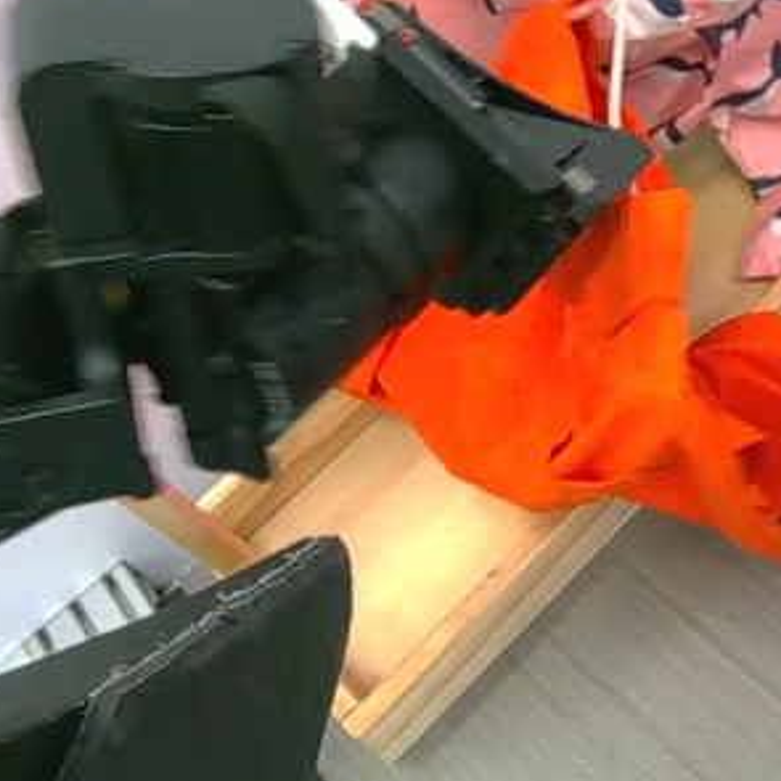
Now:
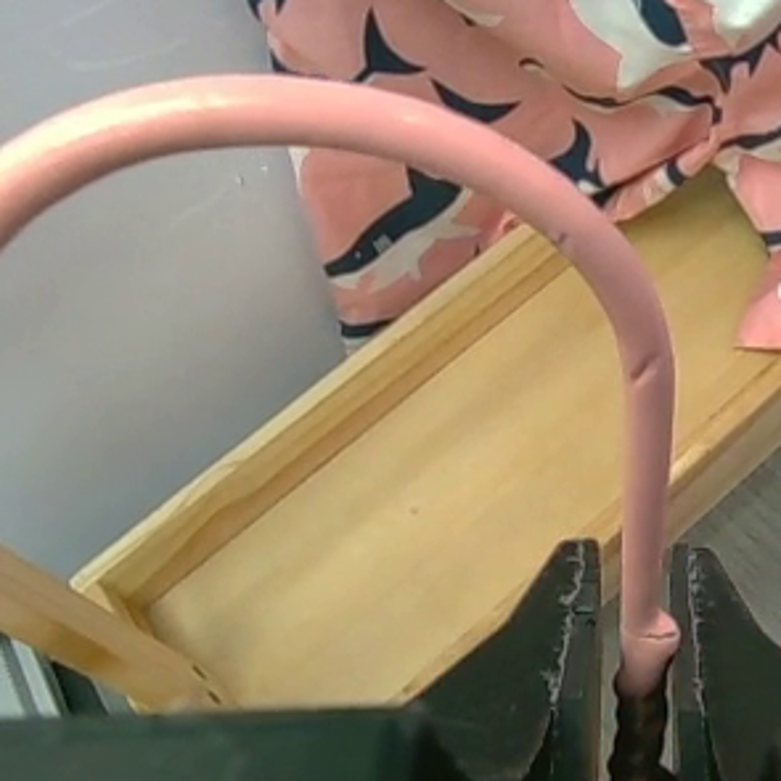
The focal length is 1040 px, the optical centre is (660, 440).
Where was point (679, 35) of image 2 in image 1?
[678, 8]
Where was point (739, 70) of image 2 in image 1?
[728, 36]
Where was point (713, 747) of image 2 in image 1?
on the gripper
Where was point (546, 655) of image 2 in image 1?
on the gripper
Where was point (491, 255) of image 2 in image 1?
hidden
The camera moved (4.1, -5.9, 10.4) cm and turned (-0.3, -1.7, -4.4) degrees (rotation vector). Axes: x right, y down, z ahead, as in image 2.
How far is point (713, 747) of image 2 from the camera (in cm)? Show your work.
In image 1: it moves with the camera, so can't triangulate
Depth: about 7.7 cm
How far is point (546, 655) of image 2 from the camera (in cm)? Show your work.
In image 1: it moves with the camera, so can't triangulate
Depth: about 10.0 cm
